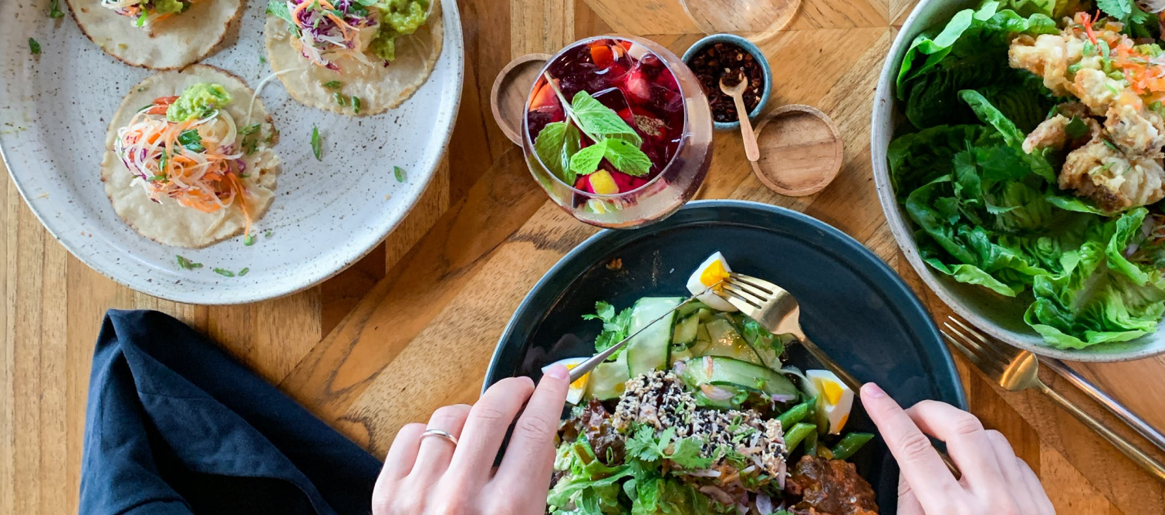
**width of the tortilla near (171,211) (inches)?**
4.3

**Any idea how wide the shredded vegetable garnish near (185,157) is (inches)?**
3.2

**dist the shredded vegetable garnish near (185,157) to the tortilla near (171,211) (inches)?**
1.8

**I want to know how far the cucumber slice near (737,375) is from the camera. (Unit: inches)**
17.1

**Width of the red sangria drink please. (Unit: inches)**
3.8

**Does the mint sprig stretch wider than 5in?**
no

